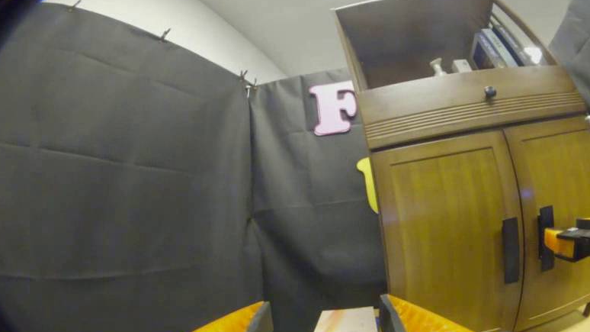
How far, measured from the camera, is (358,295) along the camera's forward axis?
3.125 feet

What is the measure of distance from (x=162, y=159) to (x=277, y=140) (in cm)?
59.6

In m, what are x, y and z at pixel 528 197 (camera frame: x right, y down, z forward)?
(0.432, 0.058, 0.296)

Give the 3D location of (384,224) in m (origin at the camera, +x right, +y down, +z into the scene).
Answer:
(0.165, 0.122, 0.420)

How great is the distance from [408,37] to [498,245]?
842 millimetres

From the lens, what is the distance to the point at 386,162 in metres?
0.434

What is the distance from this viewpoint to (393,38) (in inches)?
30.00

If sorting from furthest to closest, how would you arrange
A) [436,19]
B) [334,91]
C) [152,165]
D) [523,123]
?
[334,91]
[152,165]
[436,19]
[523,123]

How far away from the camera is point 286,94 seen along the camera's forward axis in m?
1.340

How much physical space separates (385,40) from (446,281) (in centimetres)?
91.3

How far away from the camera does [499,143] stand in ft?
1.131

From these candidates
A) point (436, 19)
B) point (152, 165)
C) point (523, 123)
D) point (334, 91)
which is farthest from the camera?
point (334, 91)

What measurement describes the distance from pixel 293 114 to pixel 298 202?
527mm

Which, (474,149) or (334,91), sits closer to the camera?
(474,149)

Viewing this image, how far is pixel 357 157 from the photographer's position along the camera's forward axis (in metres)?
1.095

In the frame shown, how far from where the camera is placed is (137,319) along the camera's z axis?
0.563 meters

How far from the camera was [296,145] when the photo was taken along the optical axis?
4.029ft

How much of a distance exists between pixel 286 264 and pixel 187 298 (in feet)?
1.700

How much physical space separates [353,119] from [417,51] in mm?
489

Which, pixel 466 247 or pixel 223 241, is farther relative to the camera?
pixel 223 241

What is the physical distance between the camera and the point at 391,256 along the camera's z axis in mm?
405

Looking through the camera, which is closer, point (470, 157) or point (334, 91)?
point (470, 157)

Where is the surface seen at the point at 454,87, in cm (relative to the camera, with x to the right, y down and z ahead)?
(32.0, -19.1, 40.0)
